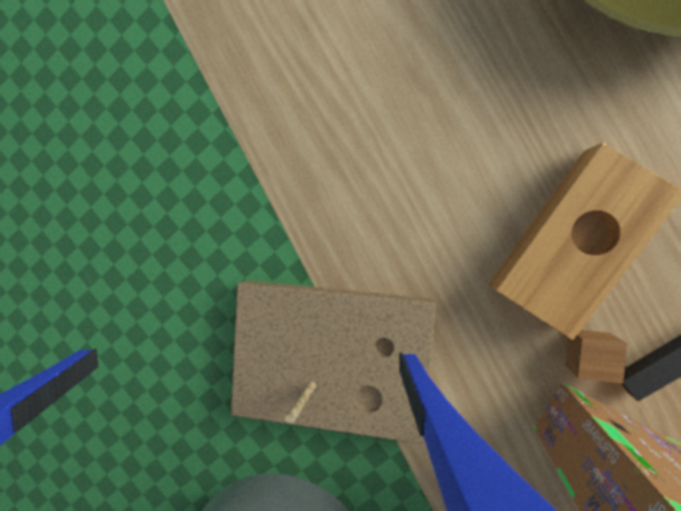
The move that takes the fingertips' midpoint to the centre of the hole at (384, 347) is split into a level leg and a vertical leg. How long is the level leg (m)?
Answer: 0.047
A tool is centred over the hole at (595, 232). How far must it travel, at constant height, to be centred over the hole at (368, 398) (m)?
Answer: 0.150
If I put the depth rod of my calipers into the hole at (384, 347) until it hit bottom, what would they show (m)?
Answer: 0.005
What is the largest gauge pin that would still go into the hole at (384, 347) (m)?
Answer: 0.012
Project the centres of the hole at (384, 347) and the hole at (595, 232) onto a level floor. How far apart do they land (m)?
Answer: 0.124
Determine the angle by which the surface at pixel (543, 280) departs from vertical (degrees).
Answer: 90
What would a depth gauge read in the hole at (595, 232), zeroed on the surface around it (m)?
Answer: 0.013
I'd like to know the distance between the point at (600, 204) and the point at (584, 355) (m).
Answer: 0.078
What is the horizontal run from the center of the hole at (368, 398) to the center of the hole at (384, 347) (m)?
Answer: 0.032
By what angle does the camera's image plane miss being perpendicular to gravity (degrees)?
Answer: 11
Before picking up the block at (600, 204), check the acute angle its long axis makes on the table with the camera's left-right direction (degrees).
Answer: 57
